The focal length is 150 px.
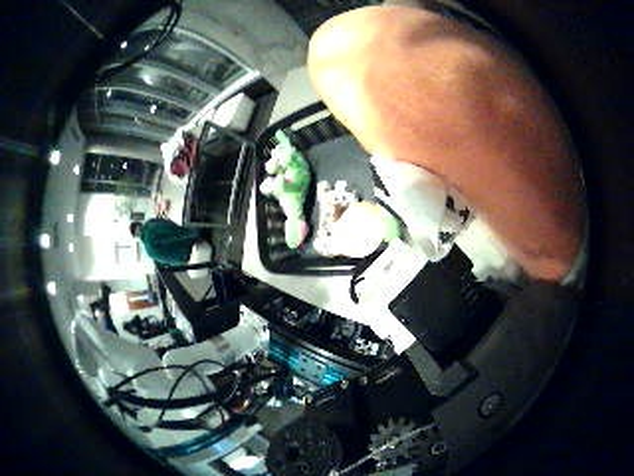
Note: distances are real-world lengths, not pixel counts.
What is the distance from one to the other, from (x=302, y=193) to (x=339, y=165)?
0.132 m

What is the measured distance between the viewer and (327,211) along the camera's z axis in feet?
1.010

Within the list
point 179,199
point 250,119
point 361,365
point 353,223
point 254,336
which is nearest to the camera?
point 353,223

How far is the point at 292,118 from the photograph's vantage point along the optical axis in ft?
0.978

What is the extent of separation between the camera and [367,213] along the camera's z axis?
22.8cm

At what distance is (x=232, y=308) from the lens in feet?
2.065

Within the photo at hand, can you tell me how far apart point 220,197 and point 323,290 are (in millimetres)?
1962

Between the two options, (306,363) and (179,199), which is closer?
(306,363)

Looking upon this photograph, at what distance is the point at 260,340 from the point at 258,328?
0.146 feet

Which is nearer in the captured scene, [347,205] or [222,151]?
[347,205]

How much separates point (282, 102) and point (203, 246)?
196.1 cm

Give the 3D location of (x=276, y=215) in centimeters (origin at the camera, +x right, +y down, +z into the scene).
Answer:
(-10.1, -5.2, 38.5)

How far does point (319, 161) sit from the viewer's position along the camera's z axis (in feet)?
1.328

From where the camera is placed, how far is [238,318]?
2.122ft

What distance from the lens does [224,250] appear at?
5.508ft

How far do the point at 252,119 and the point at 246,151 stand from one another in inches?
20.08

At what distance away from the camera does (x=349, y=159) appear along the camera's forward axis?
1.197 ft

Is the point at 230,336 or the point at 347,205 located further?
the point at 230,336

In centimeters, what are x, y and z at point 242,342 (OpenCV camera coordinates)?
(-22.3, 33.1, 37.0)

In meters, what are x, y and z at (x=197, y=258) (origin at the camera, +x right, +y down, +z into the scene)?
(-1.520, 0.308, 1.606)

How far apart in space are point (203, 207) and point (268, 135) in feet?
7.724

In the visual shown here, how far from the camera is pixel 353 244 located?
0.235 meters

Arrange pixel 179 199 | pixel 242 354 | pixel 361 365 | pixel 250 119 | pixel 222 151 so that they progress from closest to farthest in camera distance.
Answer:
pixel 361 365 < pixel 242 354 < pixel 179 199 < pixel 250 119 < pixel 222 151
